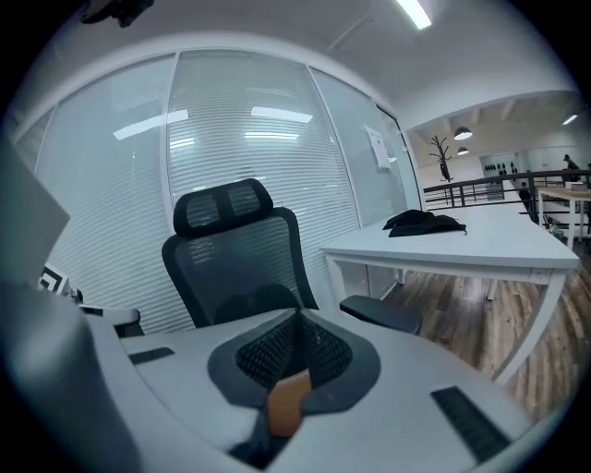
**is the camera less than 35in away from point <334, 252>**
Yes.

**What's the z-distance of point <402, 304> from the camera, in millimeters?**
1050mm.

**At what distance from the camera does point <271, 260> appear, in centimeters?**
50.6cm.

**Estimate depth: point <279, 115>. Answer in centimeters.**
69.2cm.

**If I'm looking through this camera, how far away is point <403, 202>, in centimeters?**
145.5cm.

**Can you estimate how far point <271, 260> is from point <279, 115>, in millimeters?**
862mm.

